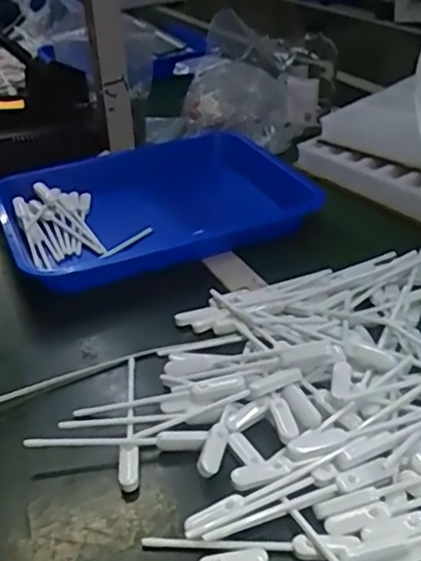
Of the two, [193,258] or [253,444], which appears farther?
[193,258]

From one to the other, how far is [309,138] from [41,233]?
1.337ft

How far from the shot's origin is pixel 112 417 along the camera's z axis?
506 millimetres

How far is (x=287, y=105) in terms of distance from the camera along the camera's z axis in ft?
3.211

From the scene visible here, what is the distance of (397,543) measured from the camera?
1.292 ft

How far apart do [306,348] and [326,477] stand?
0.111m

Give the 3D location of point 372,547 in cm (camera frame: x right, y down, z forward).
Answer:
(10.2, 16.8, 39.6)

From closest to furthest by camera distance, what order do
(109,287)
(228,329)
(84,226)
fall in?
(228,329), (109,287), (84,226)

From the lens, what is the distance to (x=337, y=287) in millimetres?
617

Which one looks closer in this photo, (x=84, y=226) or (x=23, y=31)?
(x=84, y=226)

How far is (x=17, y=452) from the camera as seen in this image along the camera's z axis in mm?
479

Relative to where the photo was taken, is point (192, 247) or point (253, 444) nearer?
point (253, 444)

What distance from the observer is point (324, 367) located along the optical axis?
0.519 meters

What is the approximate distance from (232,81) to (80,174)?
26.3 centimetres

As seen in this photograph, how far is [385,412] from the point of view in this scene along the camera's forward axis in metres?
0.476

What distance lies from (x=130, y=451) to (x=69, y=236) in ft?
1.180

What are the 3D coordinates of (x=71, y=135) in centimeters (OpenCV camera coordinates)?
(-20.5, -21.4, 90.1)

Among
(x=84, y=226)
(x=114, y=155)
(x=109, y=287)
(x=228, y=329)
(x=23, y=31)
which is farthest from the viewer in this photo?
(x=23, y=31)

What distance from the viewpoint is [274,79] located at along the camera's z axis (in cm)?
98.5

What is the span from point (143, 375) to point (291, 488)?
172mm

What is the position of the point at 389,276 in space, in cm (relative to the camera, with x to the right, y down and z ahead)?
(17.9, -0.4, 63.5)

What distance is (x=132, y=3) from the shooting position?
1.780 metres

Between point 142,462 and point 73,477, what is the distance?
0.181ft
